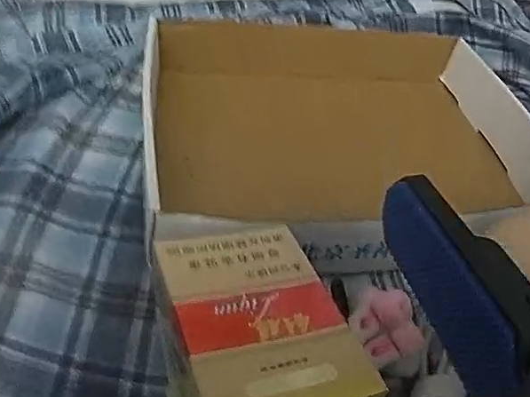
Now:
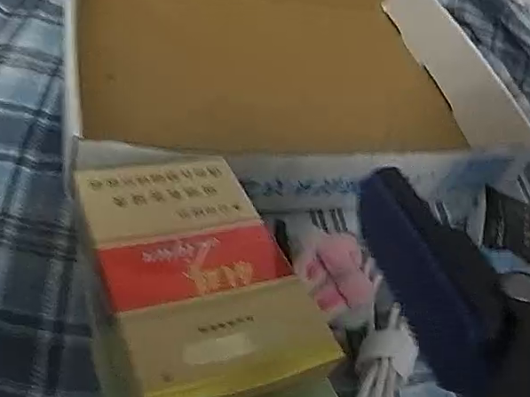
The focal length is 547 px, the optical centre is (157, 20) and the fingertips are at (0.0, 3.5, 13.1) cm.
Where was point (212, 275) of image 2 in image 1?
[273, 325]
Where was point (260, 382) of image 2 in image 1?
out of view
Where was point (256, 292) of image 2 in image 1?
[311, 338]
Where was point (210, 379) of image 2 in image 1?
out of view
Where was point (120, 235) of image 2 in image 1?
[193, 293]
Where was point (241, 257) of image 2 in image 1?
[299, 309]
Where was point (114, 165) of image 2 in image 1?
[190, 235]
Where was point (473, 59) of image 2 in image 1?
[525, 122]
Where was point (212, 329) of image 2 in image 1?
[272, 369]
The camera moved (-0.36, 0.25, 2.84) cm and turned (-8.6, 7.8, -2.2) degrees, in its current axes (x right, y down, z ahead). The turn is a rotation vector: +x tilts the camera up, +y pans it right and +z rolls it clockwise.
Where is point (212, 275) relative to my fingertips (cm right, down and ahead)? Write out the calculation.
In image 1: (273, 325)
Lens distortion: too large to triangulate
Depth ≈ 14.3 cm
Right of the camera ≈ 1.5 cm
Down from the camera ≈ 7.3 cm
From the fingertips = (right, down, depth) − fingertips = (1.5, 7.3, 14.3) − (0.0, 3.5, 13.1) = (1.5, 3.8, 1.2) cm
Between the fingers? no
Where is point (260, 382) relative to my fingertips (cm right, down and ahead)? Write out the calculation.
In image 1: out of view, so can't triangulate
Depth ≈ 11.4 cm
Right of the camera ≈ 2.6 cm
Down from the camera ≈ 9.1 cm
From the fingertips = (right, down, depth) − fingertips = (2.6, 9.1, 11.4) − (0.0, 3.5, 13.1) = (2.6, 5.6, -1.7) cm
Between the fingers? no
